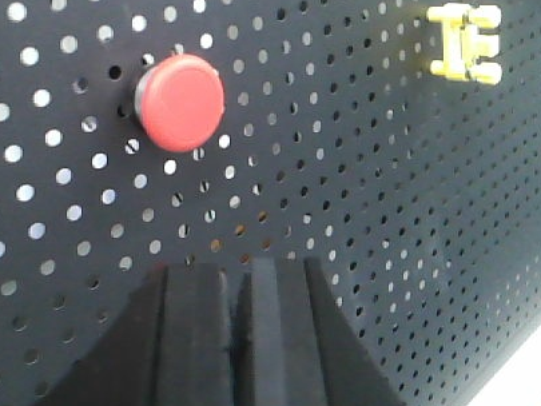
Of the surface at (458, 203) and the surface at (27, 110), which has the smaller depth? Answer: the surface at (27, 110)
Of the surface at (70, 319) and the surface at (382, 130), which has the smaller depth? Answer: the surface at (70, 319)
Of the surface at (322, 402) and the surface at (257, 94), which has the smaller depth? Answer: the surface at (322, 402)
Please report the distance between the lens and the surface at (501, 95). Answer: 484 millimetres
